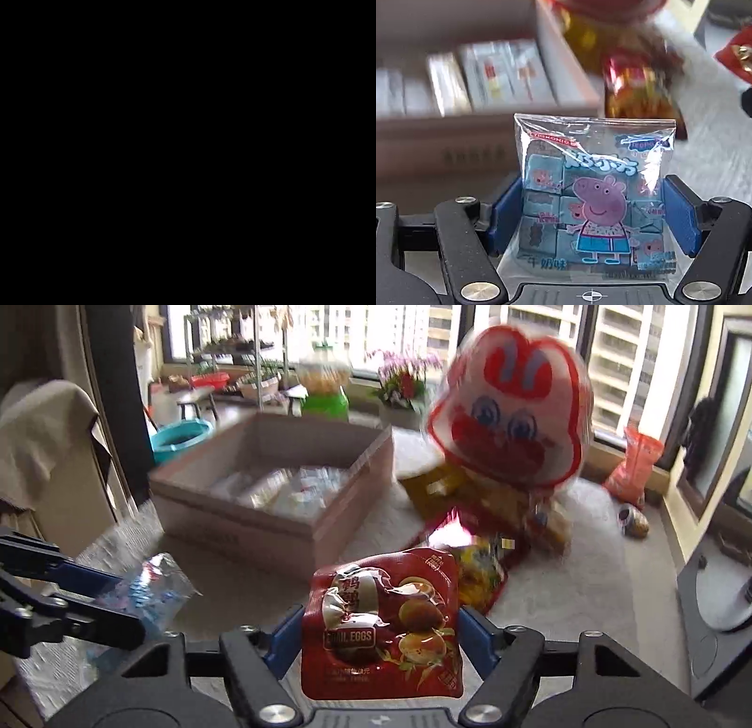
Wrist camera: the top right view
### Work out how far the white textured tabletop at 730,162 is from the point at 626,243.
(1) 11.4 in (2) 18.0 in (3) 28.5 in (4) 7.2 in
1

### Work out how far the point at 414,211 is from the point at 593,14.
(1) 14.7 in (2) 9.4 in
1

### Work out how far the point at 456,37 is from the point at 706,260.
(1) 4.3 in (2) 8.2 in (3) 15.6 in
3

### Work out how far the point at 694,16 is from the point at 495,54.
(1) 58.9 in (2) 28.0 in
1

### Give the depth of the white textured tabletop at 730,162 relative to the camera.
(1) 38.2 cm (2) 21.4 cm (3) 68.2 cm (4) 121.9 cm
1

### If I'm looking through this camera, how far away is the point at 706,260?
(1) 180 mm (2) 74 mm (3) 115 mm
2

